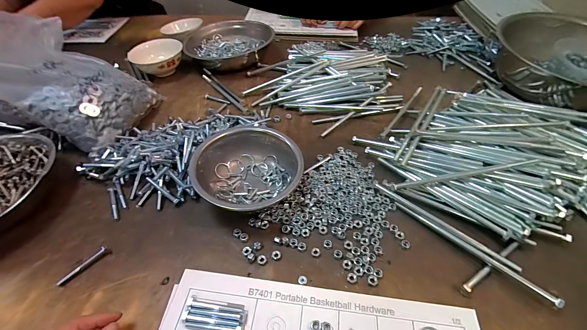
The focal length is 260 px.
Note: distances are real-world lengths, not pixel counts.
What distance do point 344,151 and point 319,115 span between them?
133 mm

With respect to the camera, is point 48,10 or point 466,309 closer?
point 466,309

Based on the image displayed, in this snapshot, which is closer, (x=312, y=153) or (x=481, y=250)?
(x=481, y=250)

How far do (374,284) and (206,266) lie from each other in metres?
0.24

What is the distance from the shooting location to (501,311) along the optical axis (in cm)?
33.8

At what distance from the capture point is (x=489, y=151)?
1.534 feet

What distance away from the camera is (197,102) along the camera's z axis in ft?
2.24

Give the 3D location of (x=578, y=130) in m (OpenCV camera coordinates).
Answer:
(0.501, -0.061, 0.464)

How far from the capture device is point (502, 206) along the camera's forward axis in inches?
15.79

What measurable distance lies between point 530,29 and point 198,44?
0.93m

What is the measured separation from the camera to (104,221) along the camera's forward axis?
1.455 ft

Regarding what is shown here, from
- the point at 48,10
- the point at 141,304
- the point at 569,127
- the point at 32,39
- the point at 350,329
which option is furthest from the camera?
the point at 48,10

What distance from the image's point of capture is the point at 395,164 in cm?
47.9

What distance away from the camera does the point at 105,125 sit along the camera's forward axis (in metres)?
0.54

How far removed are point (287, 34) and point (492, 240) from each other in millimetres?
845

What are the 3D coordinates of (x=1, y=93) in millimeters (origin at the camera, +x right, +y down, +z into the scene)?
(-571, -140, 516)

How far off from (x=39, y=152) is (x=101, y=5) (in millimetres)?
876

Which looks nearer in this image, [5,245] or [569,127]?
[5,245]

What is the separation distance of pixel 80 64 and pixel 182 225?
1.351ft

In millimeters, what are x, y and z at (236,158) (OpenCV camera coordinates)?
(-107, -13, 498)

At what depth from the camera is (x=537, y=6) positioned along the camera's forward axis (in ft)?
2.89

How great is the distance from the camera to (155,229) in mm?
432

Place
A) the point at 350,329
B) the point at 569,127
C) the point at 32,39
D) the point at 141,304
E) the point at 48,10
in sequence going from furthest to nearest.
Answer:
the point at 48,10
the point at 32,39
the point at 569,127
the point at 141,304
the point at 350,329
